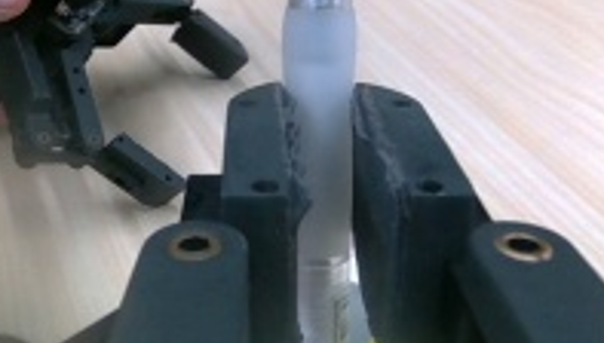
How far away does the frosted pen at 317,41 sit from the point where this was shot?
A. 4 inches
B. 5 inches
A
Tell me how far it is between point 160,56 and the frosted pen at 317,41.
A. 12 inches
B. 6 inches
A
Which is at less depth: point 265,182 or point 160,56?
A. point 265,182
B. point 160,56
A
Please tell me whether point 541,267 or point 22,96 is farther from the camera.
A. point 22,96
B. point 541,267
A
